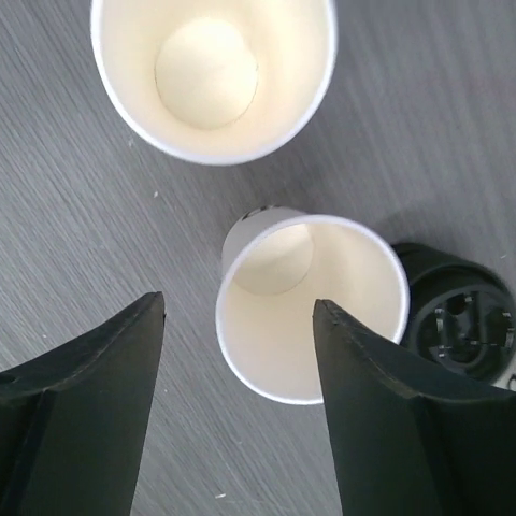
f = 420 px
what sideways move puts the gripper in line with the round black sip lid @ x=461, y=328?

Around 12.9 cm right.

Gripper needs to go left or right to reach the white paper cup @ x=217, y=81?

Easy: left.

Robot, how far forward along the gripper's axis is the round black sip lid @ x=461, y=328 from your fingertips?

The round black sip lid @ x=461, y=328 is 4.3 cm ahead.

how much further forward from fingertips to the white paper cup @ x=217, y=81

The white paper cup @ x=217, y=81 is 16.0 cm ahead.

